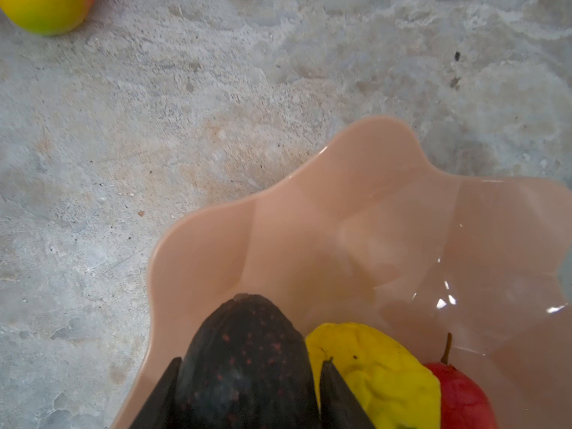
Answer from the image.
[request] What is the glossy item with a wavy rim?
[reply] A bowl
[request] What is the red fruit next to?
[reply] A bright yellow fruit
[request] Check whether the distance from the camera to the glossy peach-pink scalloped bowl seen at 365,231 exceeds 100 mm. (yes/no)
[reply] Yes
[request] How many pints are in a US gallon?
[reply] Eight pints
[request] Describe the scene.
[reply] A peach-pink bowl with a scalloped rim sits on a mottled grey surface. A dark speckled avocado-like object is at the gripper, with a yellow item and a red fruit with a stem beside it. Part of another yellow-green round item shows at the top left corner.
